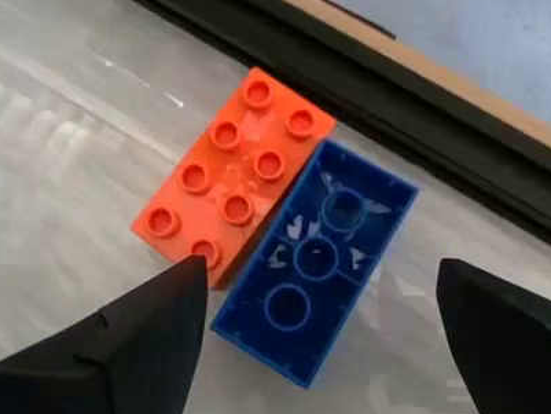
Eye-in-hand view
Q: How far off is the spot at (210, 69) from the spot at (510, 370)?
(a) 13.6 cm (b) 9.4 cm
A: (a) 13.6 cm
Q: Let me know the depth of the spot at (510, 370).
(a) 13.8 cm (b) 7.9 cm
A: (b) 7.9 cm
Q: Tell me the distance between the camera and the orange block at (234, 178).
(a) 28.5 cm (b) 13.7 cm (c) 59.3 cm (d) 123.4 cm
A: (b) 13.7 cm
